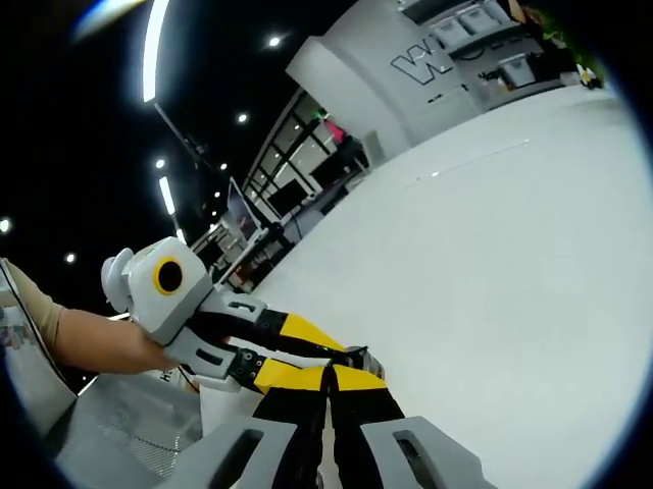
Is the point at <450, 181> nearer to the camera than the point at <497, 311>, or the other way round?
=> The point at <497, 311>.
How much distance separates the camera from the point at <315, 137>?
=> 290.7 centimeters.
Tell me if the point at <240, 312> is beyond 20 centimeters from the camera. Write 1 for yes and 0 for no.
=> 0
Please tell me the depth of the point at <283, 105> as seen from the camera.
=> 260.3 centimeters.
